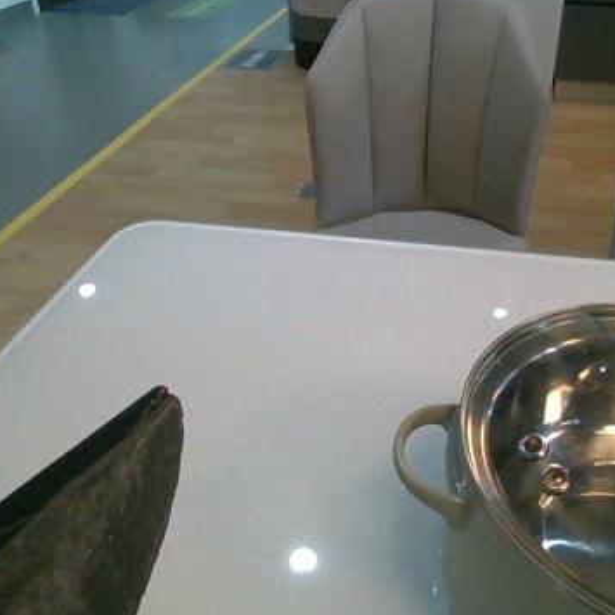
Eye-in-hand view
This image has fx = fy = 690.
distance left right from fingers to the pot seen at (522, 605)?
Answer:
To be in line with the pot seen at (522, 605), the fingertips should slide 5.0 cm to the right.
how much up/down does the arm need to go, in the gripper's frame, to face the pot seen at (522, 605) straight on
Answer:
In gripper coordinates, the vertical delta from the gripper's pointing axis to the pot seen at (522, 605) is 23.3 cm down.
how far ahead of the gripper tips is the pot seen at (522, 605) along its axis
Answer:
Projected onto the approach axis, the distance from the fingertips to the pot seen at (522, 605) comes to 12.6 cm.
